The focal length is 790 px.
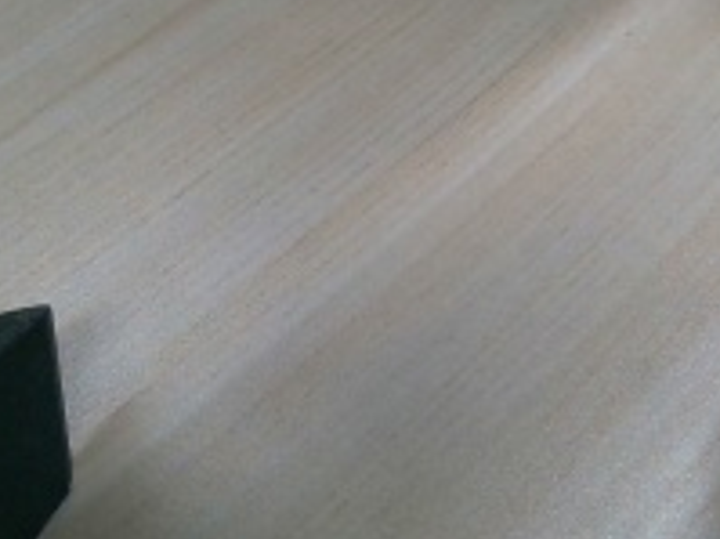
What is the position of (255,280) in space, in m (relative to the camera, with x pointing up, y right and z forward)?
(-0.002, -0.015, 0.110)

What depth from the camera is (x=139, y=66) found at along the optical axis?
0.127 meters

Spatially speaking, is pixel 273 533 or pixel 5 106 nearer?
pixel 273 533

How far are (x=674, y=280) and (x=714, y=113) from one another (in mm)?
31

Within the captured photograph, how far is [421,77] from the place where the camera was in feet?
0.413

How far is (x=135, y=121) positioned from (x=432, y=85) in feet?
0.154

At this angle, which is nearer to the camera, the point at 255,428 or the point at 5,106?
the point at 255,428

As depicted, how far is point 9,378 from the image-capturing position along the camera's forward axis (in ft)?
0.243

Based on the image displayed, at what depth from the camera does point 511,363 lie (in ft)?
0.339

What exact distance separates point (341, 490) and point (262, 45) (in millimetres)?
73

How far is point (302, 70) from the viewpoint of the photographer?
0.127 metres

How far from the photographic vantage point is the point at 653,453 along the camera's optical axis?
97 mm

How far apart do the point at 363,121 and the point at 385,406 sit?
0.046 meters

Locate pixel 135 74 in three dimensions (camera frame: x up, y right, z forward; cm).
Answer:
(3.1, -3.6, 12.7)

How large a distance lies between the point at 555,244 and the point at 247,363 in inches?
1.82

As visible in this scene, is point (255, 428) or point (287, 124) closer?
point (255, 428)

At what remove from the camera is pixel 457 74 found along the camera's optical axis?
12.6 cm

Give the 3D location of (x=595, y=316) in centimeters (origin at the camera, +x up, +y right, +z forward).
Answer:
(-0.6, 3.2, 10.6)

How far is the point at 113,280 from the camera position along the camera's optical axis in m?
0.110

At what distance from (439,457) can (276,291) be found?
32 millimetres

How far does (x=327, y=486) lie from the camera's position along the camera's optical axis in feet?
0.315
